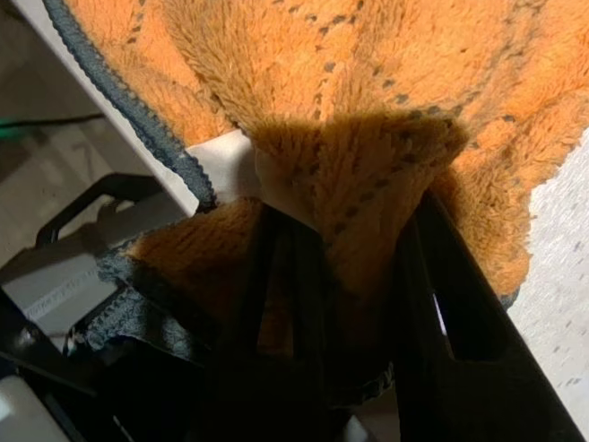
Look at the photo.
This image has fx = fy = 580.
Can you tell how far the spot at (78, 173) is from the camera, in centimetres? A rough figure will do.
102 cm.
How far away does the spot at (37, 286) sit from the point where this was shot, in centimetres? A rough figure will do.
76 cm.
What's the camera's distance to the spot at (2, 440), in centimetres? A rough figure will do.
27 cm.
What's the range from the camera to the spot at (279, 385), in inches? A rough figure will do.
3 in.
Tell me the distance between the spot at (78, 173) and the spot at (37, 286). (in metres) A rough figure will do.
0.31 m.
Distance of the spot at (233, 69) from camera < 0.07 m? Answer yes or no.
No.
